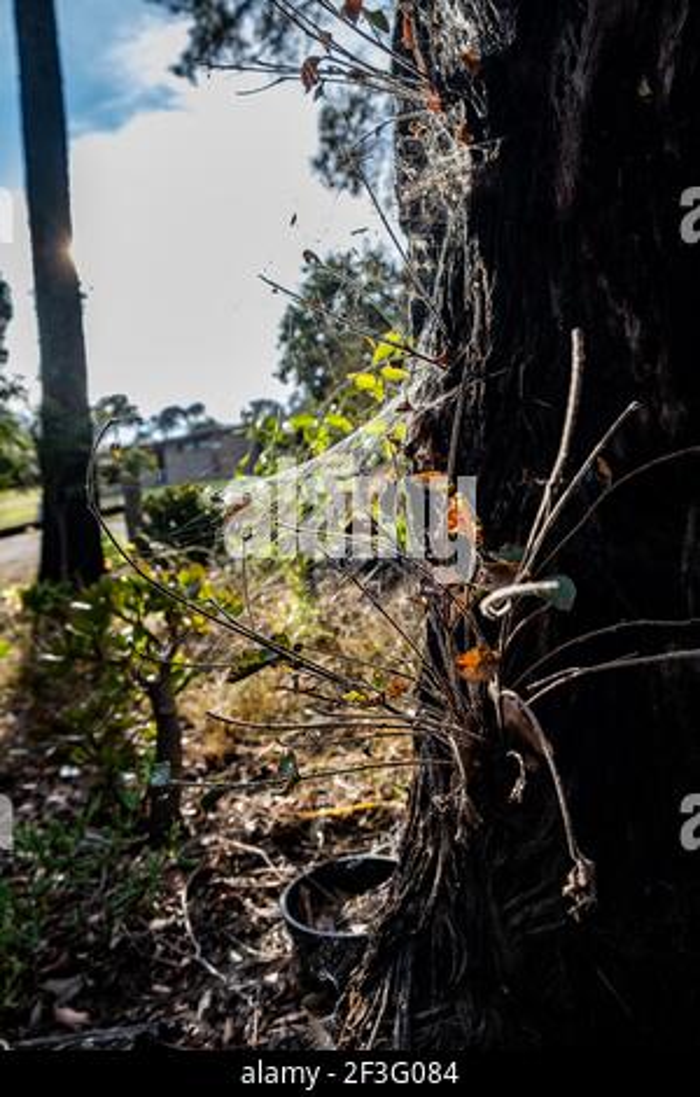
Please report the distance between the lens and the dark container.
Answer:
251 cm.
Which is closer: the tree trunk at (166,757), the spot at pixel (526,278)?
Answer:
The spot at pixel (526,278).
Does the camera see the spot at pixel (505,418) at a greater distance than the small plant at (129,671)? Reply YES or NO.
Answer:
NO.
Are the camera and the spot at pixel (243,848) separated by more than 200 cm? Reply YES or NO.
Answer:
YES.
